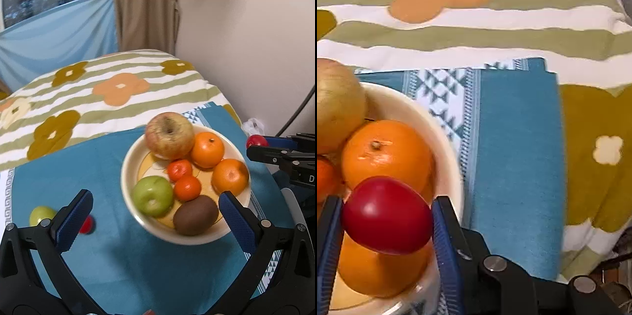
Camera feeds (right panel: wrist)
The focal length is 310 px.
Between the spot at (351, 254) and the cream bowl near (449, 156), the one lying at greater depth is the cream bowl near (449, 156).
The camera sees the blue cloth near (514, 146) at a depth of 239 mm.
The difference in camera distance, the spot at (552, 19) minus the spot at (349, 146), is 392 mm.
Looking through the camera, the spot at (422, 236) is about 109 mm away.
